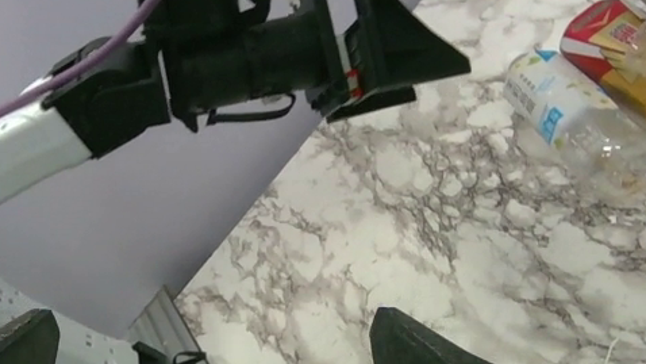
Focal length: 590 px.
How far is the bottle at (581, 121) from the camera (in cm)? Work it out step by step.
Actual size ≈ 6.0 cm
Edges: (557, 151), (605, 95)
Apparent size = √((605 − 557)² + (151 − 95)²) = 74 px
Distance from the camera = focal length × actual size ÷ apparent size = 590 × 6.0 ÷ 74 = 47.8 cm
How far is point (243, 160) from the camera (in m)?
0.912
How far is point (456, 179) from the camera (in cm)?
64.9
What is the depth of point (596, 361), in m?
0.457
